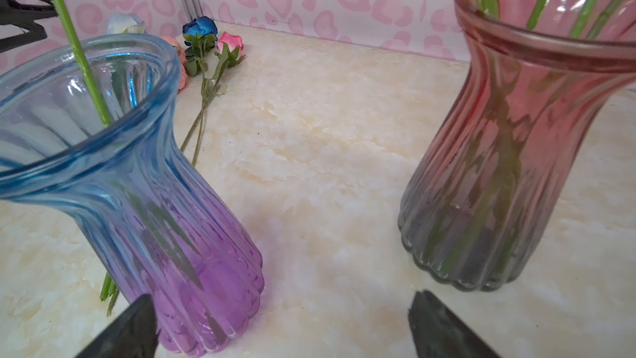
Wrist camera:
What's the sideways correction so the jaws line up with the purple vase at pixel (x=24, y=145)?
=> left 12.7 centimeters
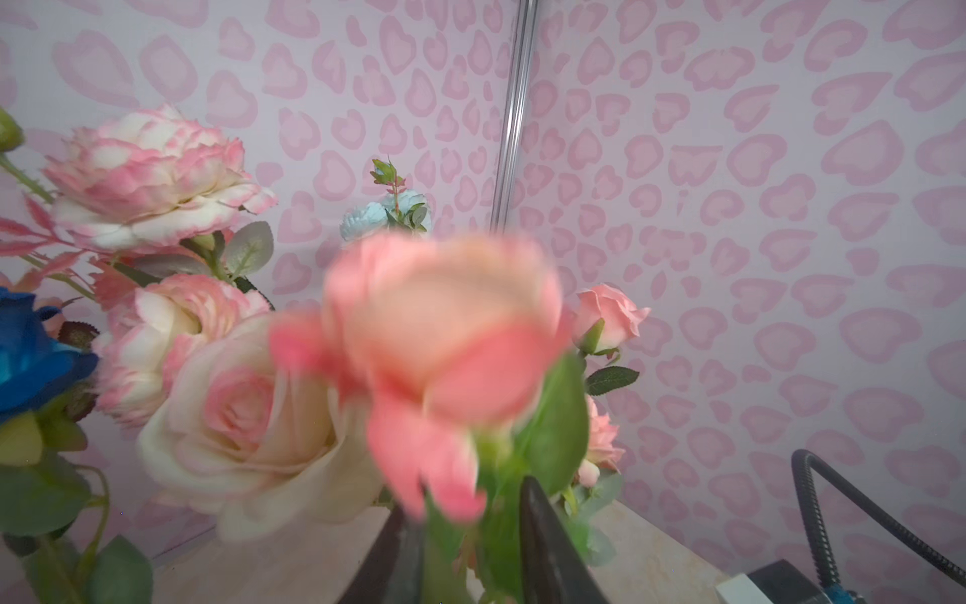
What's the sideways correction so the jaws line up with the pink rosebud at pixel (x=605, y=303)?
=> right 11.3 centimeters
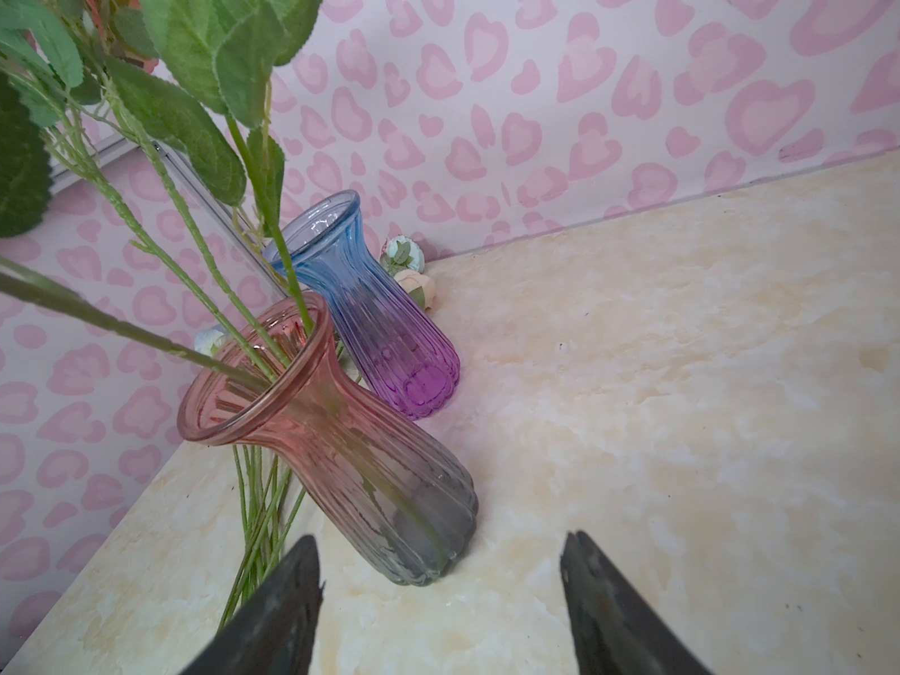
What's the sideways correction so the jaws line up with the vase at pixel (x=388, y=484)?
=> left 3.5 centimeters
